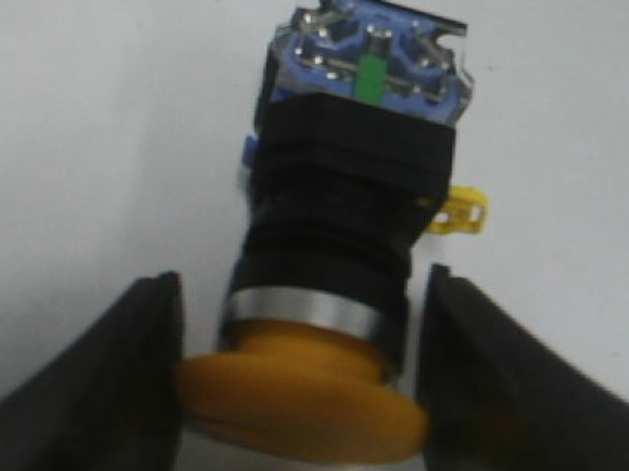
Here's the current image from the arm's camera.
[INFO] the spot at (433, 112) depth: 4.8 inches.
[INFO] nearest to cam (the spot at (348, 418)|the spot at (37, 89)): The spot at (348, 418).
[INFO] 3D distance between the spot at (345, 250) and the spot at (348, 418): 1.0 inches.
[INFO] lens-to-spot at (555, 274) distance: 6.0 inches.
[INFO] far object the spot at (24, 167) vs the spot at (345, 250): The spot at (24, 167).
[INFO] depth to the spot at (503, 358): 3.7 inches.
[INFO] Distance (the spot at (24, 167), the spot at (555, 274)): 4.3 inches.
